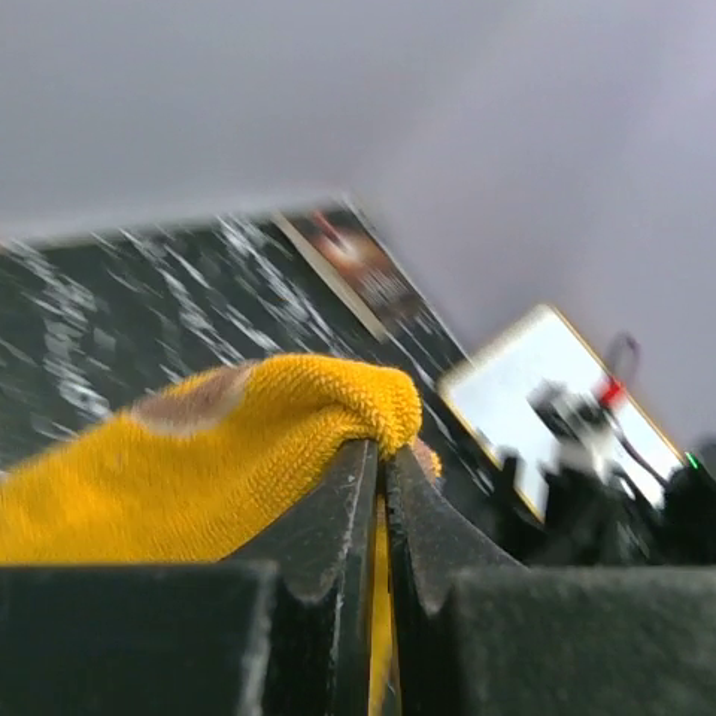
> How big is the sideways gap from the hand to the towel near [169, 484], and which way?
From here, 5 centimetres left.
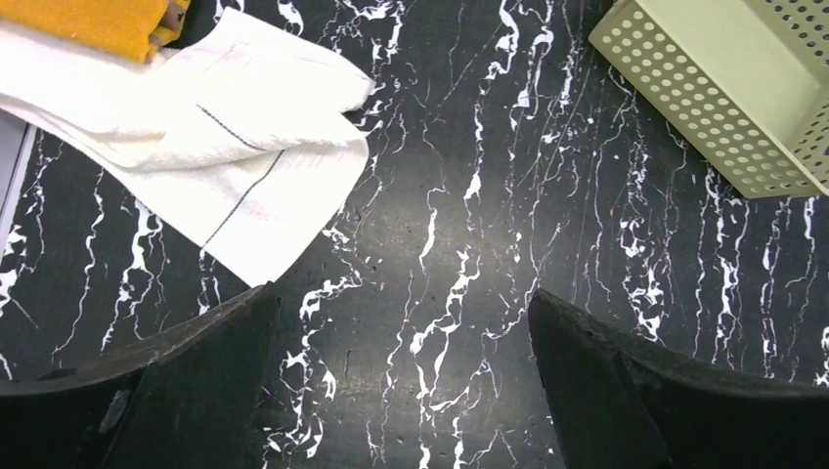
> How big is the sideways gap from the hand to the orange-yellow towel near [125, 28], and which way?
From here, 21 centimetres left.
